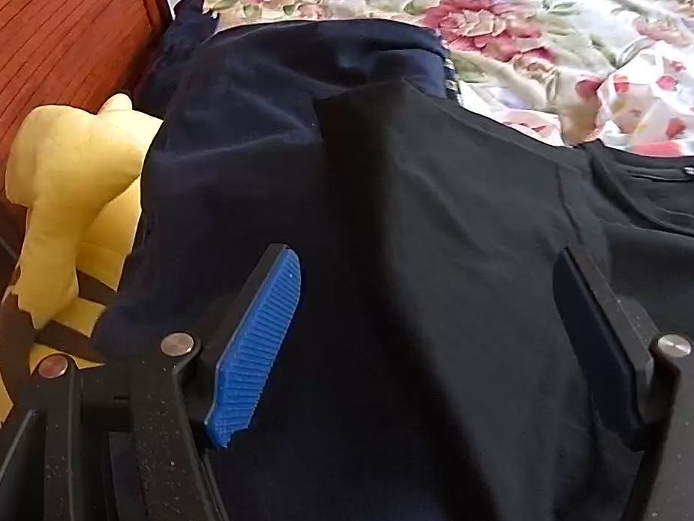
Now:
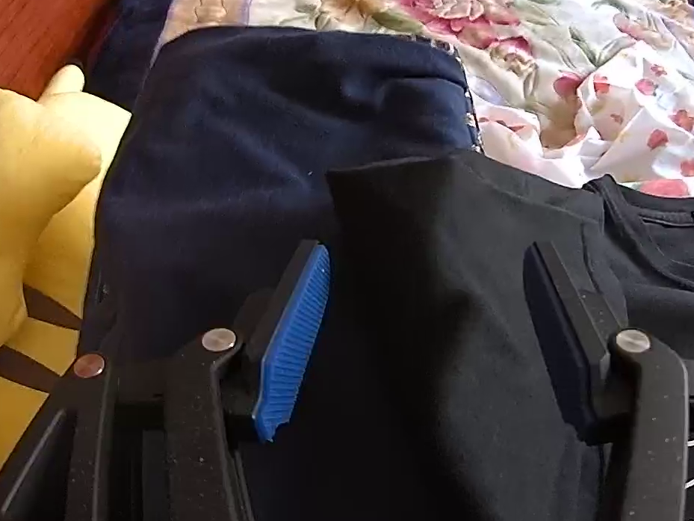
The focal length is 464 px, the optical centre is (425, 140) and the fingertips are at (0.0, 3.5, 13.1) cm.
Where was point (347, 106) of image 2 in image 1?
[342, 74]
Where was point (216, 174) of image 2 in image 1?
[238, 125]
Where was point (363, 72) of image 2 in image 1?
[354, 46]
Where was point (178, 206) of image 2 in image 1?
[207, 149]
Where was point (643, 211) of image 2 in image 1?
[632, 168]
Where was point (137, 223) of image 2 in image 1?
[174, 163]
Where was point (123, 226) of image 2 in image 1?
[163, 167]
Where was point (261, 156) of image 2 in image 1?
[275, 113]
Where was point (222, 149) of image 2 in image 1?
[244, 110]
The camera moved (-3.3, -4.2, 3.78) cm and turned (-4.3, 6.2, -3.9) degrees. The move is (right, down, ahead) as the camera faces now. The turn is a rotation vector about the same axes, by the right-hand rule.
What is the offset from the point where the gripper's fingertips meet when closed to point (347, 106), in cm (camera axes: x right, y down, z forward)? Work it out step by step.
Same point in image 1: (342, 74)
Lens distortion: small
Corrected for the turn = (342, 74) rotated by (4.3, -6.2, 3.9) degrees = (294, 28)
Disparity in y = 28 − 106 = -78 px
Pixels from centre = 28 − 140 = -112 px
Depth = (focal length × move down − pixels from centre × move ahead) / disparity = (464 × (-4.2) − (-112) × 3.78) / (-78) = (-1948.8 − (-423.36)) / (-78) = -1525.44 / (-78) = 19.6 cm
Right of the camera = (x − centre x) × depth / focal length = (347 − 425) × 19.6 / 464 = -3.3 cm
Down from the camera = (y − centre y) × depth / focal length = (106 − 140) × 19.6 / 464 = -1.4 cm
Offset = (right, down, depth) − fingertips = (-3.3, -1.4, 19.6) − (0.0, 3.5, 13.1) = (-3.3, -4.9, 6.5) cm
Would closing now pinch that exact spot? no
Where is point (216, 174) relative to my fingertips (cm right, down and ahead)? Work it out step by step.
Same point in image 1: (238, 125)
Lens distortion: significant, but it mostly cancels in the depth
Corrected for the turn = (238, 125) rotated by (4.3, -6.2, 3.9) degrees = (178, 73)
Disparity in y = 73 − 174 = -101 px
Pixels from centre = 73 − 140 = -67 px
Depth = (focal length × move down − pixels from centre × move ahead) / disparity = (464 × (-4.2) − (-67) × 3.78) / (-101) = (-1948.8 − (-253.26)) / (-101) = -1695.54 / (-101) = 16.8 cm
Right of the camera ≈ -8.2 cm
Down from the camera ≈ 1.3 cm
Offset = (right, down, depth) − fingertips = (-8.2, 1.3, 16.8) − (0.0, 3.5, 13.1) = (-8.2, -2.2, 3.7) cm
Would closing now pinch that exact spot? no
